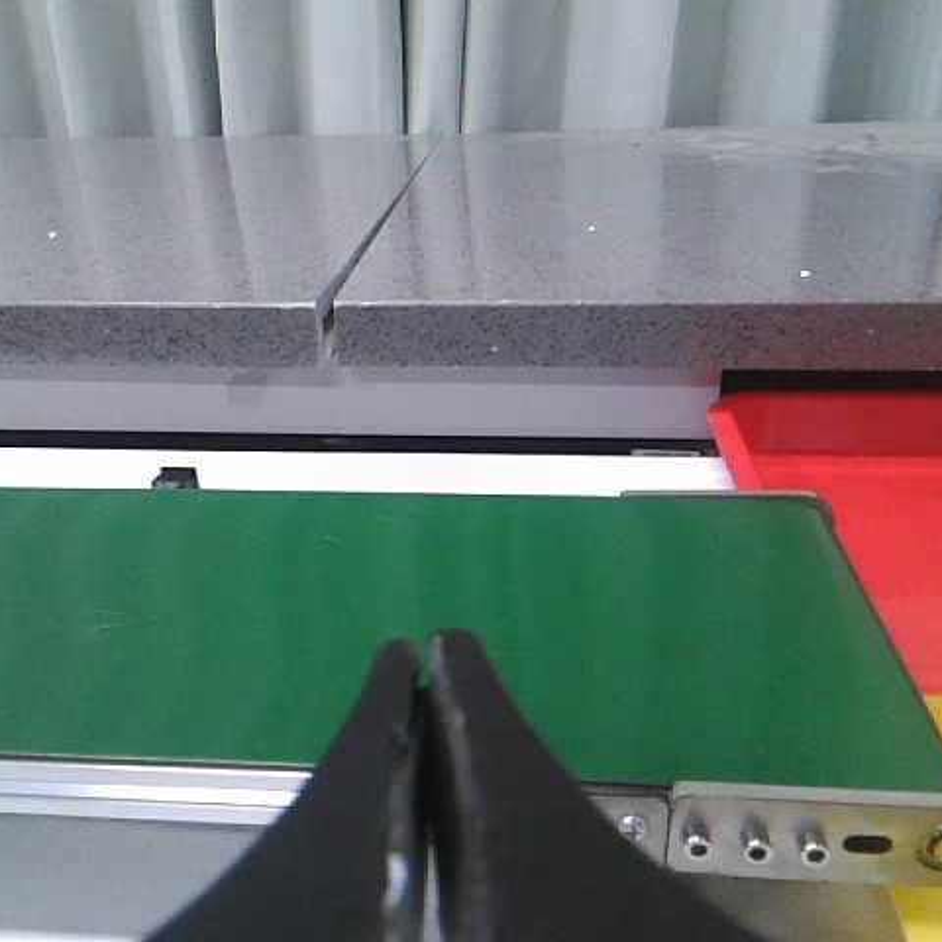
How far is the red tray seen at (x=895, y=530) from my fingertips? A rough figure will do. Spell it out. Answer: forty-three centimetres
